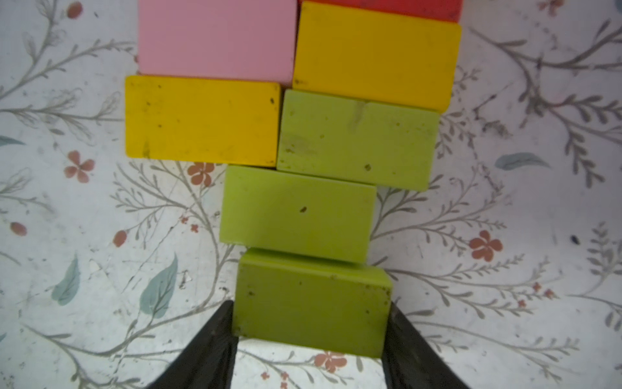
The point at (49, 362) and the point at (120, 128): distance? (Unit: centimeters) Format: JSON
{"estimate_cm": 11.7}
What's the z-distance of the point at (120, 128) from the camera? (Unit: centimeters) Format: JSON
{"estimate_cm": 10.1}
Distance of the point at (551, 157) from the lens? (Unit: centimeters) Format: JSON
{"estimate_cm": 9.8}
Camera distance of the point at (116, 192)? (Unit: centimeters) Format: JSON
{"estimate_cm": 10.3}
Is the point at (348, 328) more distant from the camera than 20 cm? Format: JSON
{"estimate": false}
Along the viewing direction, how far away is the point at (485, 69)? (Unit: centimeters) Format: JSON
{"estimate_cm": 9.6}
